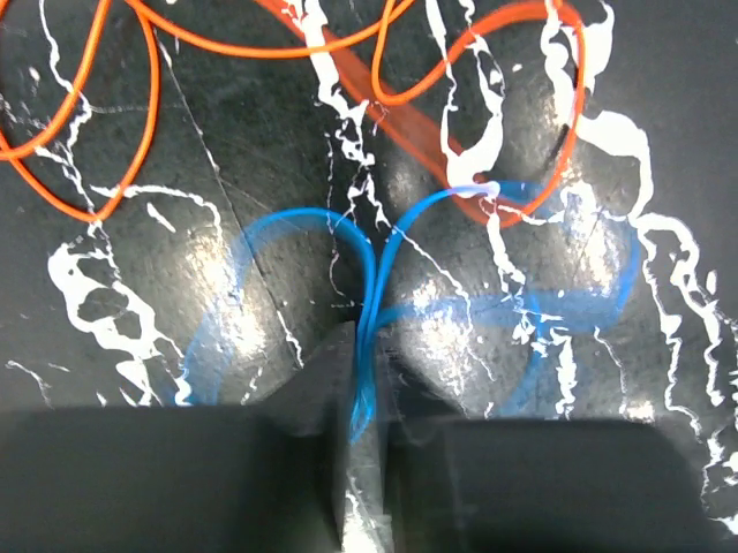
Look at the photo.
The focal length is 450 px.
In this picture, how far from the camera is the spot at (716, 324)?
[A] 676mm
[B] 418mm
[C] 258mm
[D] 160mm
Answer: D
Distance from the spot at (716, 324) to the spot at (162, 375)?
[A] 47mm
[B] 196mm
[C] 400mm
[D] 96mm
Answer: B
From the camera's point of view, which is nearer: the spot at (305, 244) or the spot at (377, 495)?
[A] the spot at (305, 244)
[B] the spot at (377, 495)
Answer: A
